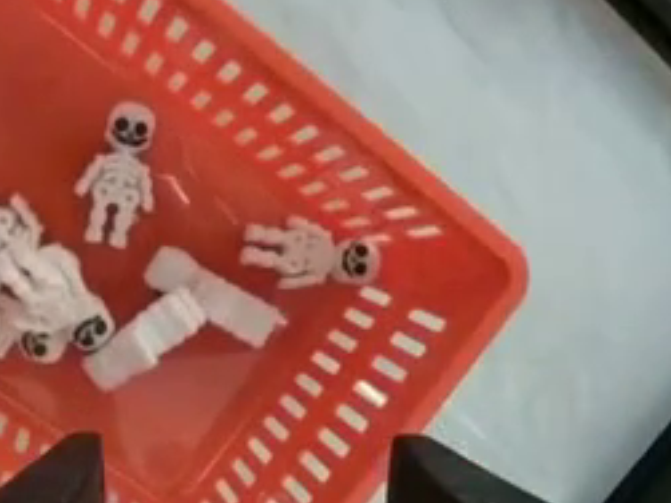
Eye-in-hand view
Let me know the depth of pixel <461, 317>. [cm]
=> 19.6 cm.
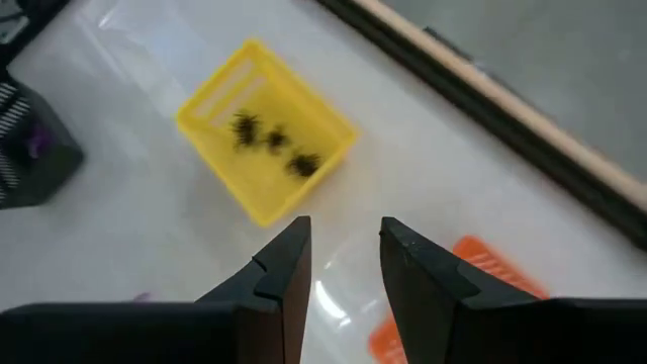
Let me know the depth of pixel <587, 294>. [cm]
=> 25.8 cm.
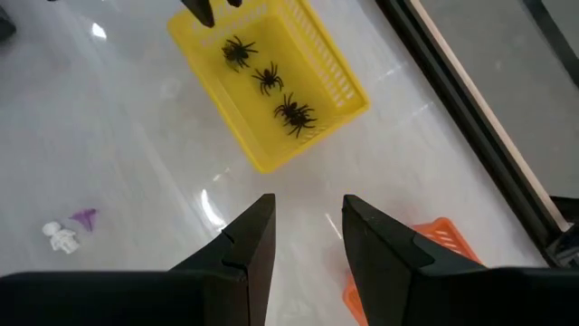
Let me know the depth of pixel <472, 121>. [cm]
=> 29.9 cm.
